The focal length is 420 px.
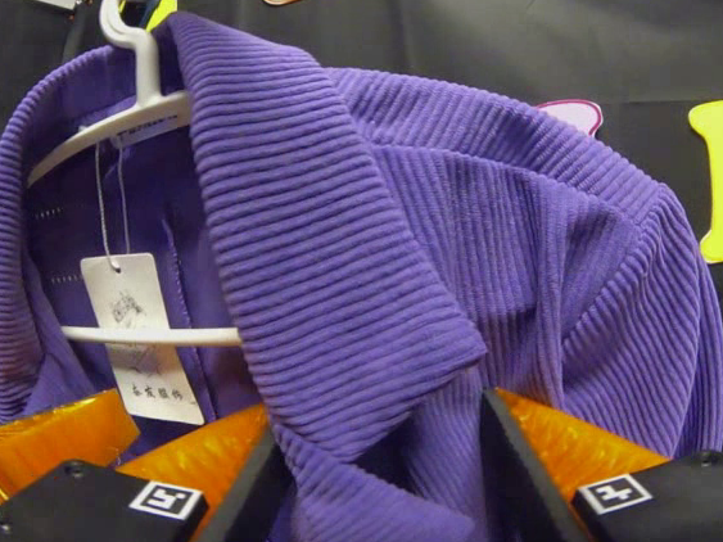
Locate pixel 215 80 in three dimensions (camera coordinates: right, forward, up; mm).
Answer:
(-36, 83, 49)

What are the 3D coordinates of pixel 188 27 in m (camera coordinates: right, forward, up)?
(-0.053, 0.092, 0.077)

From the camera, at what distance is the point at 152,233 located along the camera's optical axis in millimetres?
144

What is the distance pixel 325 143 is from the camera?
0.289ft

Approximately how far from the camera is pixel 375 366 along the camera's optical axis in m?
0.09

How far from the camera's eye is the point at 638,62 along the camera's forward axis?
0.43 meters

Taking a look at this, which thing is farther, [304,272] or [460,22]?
[460,22]

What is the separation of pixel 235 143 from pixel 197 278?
0.07 meters

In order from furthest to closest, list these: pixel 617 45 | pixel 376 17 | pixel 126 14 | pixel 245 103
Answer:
pixel 376 17, pixel 617 45, pixel 126 14, pixel 245 103

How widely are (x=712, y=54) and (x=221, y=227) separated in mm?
759

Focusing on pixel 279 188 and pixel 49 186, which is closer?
pixel 279 188

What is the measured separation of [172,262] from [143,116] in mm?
62

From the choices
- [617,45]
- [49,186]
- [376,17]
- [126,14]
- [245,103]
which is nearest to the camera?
[245,103]

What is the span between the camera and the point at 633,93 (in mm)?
442

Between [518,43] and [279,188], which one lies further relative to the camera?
[518,43]

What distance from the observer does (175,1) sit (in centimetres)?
66.6

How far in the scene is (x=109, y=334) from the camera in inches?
5.79

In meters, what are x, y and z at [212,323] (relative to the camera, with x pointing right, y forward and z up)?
(-0.053, 0.141, -0.023)

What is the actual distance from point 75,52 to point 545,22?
1188 mm

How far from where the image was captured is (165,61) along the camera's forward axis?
0.12m

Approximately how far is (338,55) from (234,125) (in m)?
0.60

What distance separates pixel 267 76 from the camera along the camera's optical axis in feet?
0.28

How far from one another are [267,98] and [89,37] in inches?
47.77
